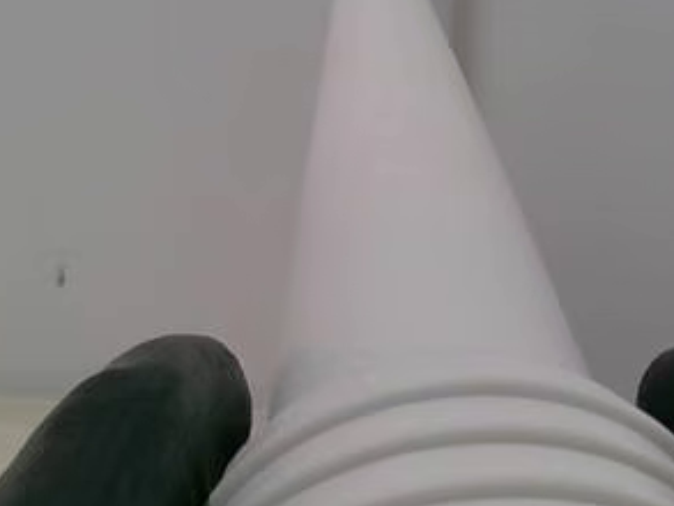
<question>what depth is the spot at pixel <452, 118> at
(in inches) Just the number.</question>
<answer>5.4</answer>
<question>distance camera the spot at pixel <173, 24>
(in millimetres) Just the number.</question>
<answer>521</answer>
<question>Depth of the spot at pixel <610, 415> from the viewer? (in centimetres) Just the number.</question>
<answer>7.2</answer>
